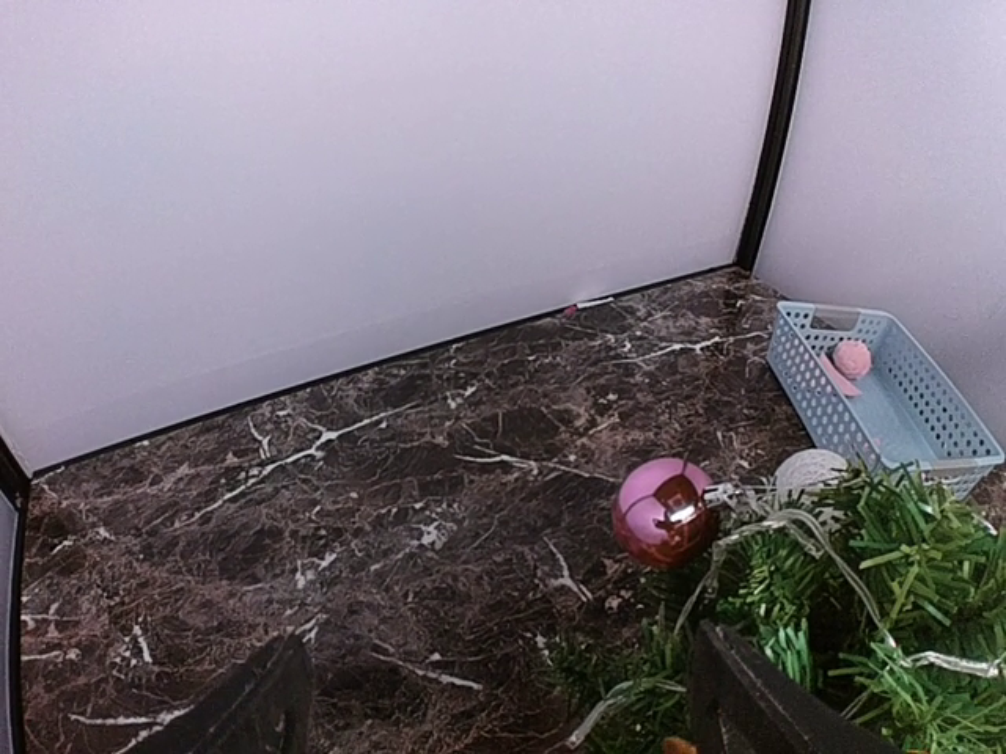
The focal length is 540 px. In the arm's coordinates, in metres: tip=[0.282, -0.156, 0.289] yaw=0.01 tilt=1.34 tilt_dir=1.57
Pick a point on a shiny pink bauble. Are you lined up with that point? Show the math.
Shiny pink bauble: pixel (665, 525)
Where the gripper would land if lowered vertically: below the image
Offset right in the image ≈ 0.069 m
Offset up in the image ≈ 0.084 m
Image right, in the arm's axes = (cos(yaw), sin(yaw)) = (cos(0.01), sin(0.01)) = (1.000, 0.010)
Image up, in the arm's axes = (-sin(yaw), cos(yaw)) = (-0.010, 1.000)
Move = offset right × image right + offset up × image up = 0.069 × (1.000, 0.010) + 0.084 × (-0.010, 1.000) = (0.068, 0.085) m
Goal = tip + move = (0.282, -0.156) + (0.068, 0.085) = (0.350, -0.071) m
Length of the move = √(0.068² + 0.085²) = 0.109 m
Lined up (within 0.02 m)? 0.109 ≥ 0.02, so no
